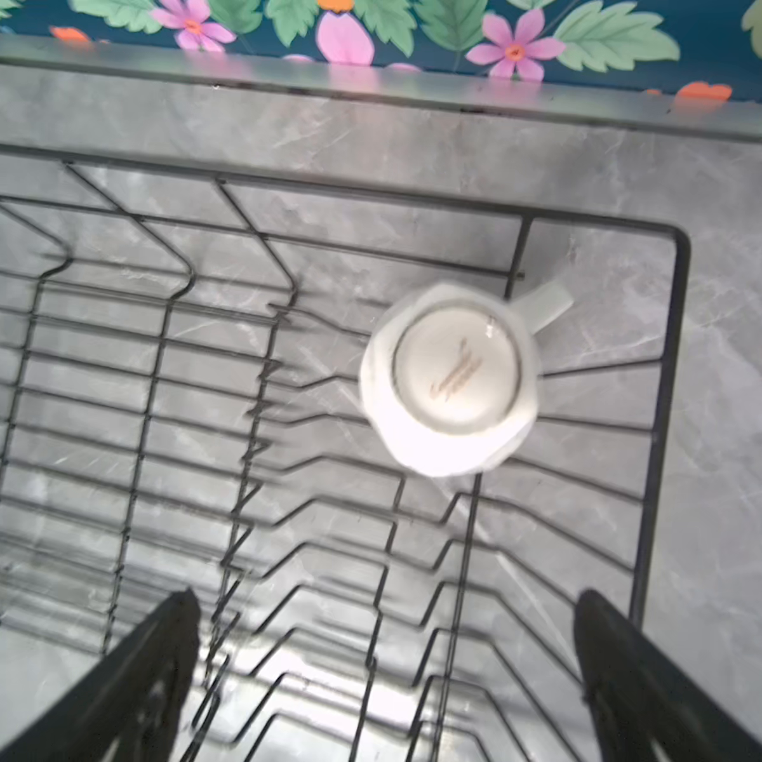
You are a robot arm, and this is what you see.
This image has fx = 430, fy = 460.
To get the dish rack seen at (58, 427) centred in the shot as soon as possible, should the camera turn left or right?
left
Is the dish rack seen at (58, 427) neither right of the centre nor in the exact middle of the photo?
yes
